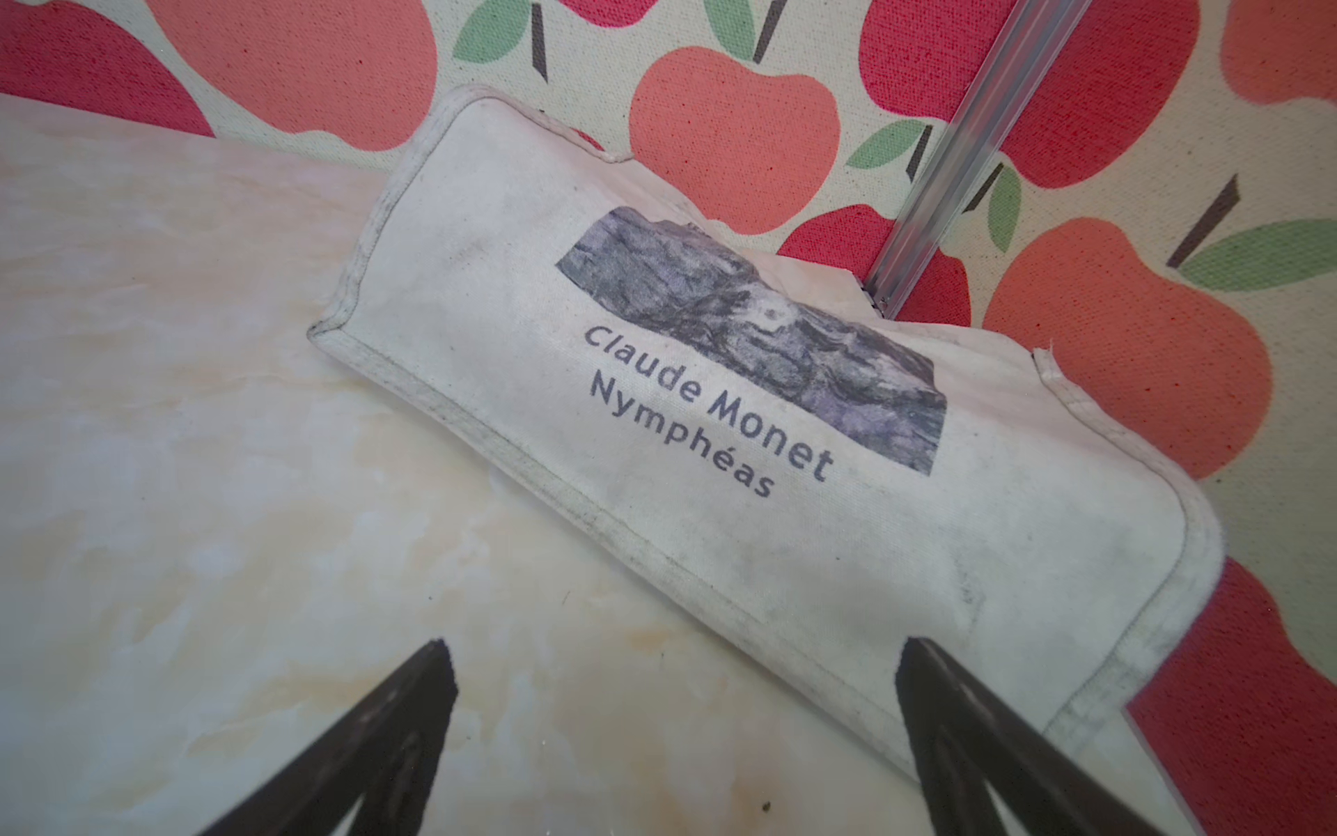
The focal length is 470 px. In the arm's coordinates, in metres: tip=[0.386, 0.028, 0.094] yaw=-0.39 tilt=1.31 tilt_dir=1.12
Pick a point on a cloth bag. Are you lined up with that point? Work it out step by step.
Cloth bag: pixel (723, 434)
Where the gripper would land if lowered vertically: (608, 773)
Offset right in the picture ≈ 0.026 m
Offset up in the picture ≈ 0.086 m
Picture right, in the arm's axes = (cos(yaw), sin(yaw)) = (cos(-0.39), sin(-0.39)) = (0.925, -0.380)
Picture up, in the arm's axes = (-sin(yaw), cos(yaw)) = (0.380, 0.925)
Move = offset right × picture right + offset up × picture up = 0.026 × (0.925, -0.380) + 0.086 × (0.380, 0.925) = (0.057, 0.070) m
Goal = tip + move = (0.386, 0.028) + (0.057, 0.070) = (0.443, 0.098) m
Distance to move = √(0.057² + 0.070²) = 0.090 m
Lined up (within 0.02 m)? 0.090 ≥ 0.02, so no
